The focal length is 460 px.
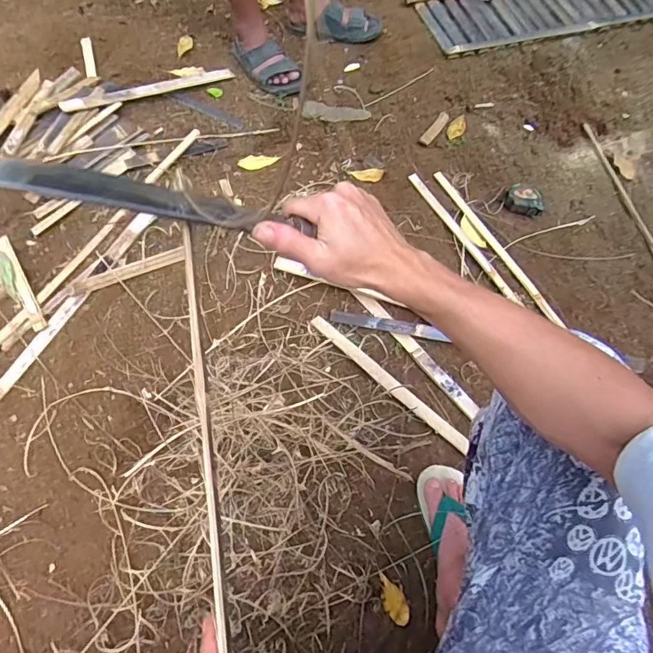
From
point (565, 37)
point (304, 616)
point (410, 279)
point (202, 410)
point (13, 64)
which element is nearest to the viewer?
point (202, 410)

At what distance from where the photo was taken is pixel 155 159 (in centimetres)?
104.4

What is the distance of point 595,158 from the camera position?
1196mm

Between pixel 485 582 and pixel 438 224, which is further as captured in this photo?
pixel 438 224

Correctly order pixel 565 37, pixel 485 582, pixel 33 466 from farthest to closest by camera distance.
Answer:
pixel 565 37 → pixel 33 466 → pixel 485 582

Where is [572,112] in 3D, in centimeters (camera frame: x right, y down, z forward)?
(69.5, -60.5, 130.8)

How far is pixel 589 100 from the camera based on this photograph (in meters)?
1.33

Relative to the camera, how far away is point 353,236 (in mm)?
388

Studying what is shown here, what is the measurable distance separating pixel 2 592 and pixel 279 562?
0.44 metres

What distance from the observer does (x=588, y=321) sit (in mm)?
951

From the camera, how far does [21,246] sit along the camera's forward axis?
38.58 inches

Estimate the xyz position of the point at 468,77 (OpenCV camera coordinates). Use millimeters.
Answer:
(418, -736, 1367)

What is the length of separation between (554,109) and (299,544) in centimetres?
131.9

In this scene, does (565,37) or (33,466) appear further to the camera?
(565,37)

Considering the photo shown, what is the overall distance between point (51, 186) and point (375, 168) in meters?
0.96

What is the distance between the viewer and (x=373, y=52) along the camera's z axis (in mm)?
1428

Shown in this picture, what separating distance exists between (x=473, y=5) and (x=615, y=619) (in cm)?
177.3

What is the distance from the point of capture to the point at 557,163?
1187mm

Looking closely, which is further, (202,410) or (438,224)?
(438,224)

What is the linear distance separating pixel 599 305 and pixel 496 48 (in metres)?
0.94

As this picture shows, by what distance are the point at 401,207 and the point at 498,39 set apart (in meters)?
0.80

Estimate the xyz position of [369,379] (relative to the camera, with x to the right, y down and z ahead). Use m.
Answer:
(0.082, 0.101, 0.888)

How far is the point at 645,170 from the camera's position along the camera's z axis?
3.919 feet
